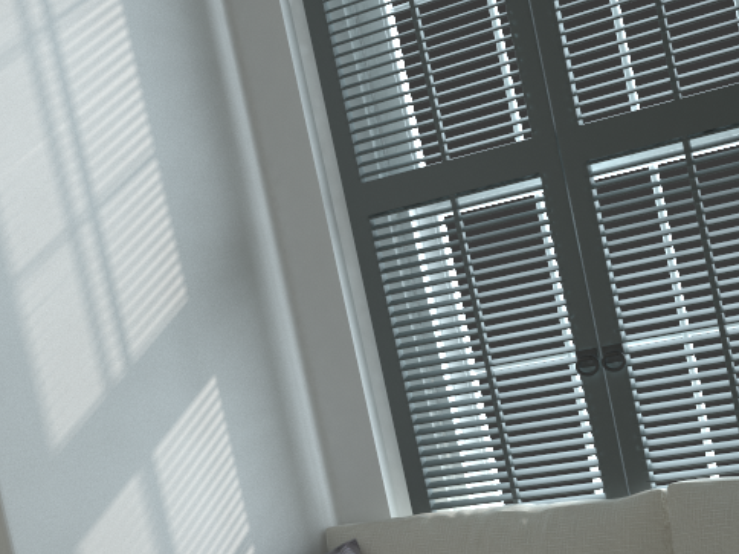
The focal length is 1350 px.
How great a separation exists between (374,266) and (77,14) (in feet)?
2.15

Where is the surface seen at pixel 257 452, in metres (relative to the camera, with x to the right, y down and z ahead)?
(-0.20, 0.31, 2.41)

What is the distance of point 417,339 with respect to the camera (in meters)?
2.52

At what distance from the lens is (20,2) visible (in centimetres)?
216

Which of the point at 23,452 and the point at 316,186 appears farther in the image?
the point at 316,186

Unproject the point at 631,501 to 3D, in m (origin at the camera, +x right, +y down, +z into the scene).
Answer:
(0.43, 0.37, 2.19)

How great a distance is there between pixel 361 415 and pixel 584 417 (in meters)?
0.46

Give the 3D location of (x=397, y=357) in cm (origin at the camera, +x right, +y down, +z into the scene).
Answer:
(5, 15, 246)

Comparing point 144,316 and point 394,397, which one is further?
point 394,397

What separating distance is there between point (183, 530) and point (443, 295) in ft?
2.15

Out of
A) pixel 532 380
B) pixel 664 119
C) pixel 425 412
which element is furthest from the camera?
pixel 425 412

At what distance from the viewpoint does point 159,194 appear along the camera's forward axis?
7.67 feet

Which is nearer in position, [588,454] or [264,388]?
[588,454]

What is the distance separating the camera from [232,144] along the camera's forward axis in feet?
8.33

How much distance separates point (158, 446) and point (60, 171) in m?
0.46

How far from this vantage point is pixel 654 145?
2.18 metres

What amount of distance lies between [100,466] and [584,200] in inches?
34.9

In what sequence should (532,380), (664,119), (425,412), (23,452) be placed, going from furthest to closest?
(425,412), (532,380), (664,119), (23,452)

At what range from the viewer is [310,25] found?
2.50 m

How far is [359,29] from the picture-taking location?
254 centimetres

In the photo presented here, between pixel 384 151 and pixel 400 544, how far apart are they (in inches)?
28.3

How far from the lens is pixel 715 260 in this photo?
84.4 inches

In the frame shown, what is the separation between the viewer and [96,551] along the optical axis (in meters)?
2.05
